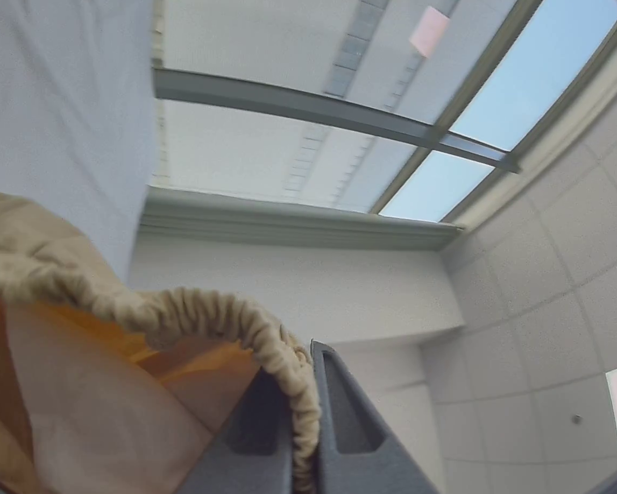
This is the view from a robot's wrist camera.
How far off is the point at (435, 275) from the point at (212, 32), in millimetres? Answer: 2691 mm
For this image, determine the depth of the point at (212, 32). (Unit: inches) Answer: 37.6 in
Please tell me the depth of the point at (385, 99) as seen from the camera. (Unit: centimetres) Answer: 142.6 cm
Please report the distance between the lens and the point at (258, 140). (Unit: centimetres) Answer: 144.5 cm
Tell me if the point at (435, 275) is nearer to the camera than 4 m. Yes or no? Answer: Yes
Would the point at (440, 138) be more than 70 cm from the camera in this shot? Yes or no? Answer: Yes
